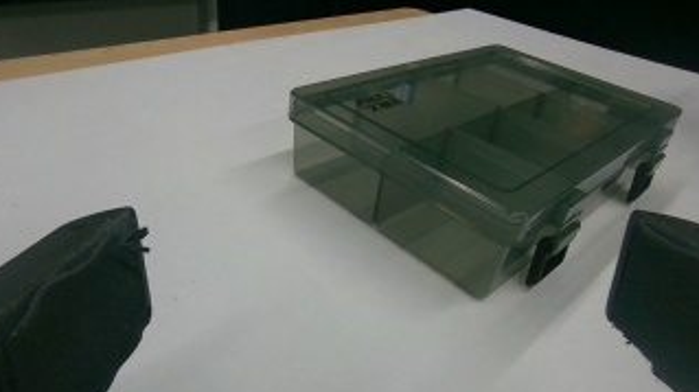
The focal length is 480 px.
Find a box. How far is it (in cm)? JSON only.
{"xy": [461, 145], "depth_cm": 23.0}
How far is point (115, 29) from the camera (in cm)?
156.1
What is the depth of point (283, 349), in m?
0.17
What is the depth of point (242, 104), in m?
0.33
